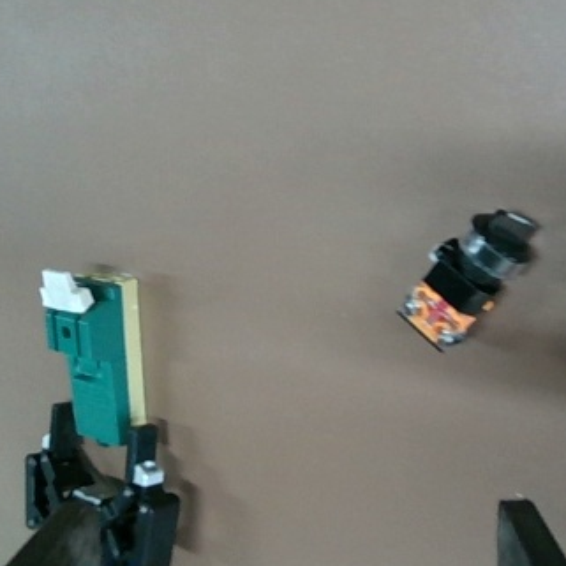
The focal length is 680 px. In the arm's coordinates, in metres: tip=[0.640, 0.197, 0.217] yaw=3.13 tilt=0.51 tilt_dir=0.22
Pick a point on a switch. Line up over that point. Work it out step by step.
Switch: pixel (94, 353)
Where the gripper would land: (523, 301)
Offset right in the picture ~ -0.271 m
Offset up in the picture ~ -0.056 m
Picture right, in the arm's axes = (cos(yaw), sin(yaw)) = (cos(3.13), sin(3.13)) = (-1.000, 0.012)
Picture up, in the arm's axes = (-sin(yaw), cos(yaw)) = (-0.012, -1.000)
Move = offset right * picture right + offset up * picture up = -0.271 * (-1.000, 0.012) + (-0.056) * (-0.012, -1.000) = (0.272, 0.053) m
Goal = tip + move = (0.640, 0.197) + (0.272, 0.053) = (0.912, 0.250) m
Length of the move = sqrt(0.272**2 + 0.053**2) = 0.277 m
Lined up before the move (within 0.02 m)? 0.277 >= 0.02, so no
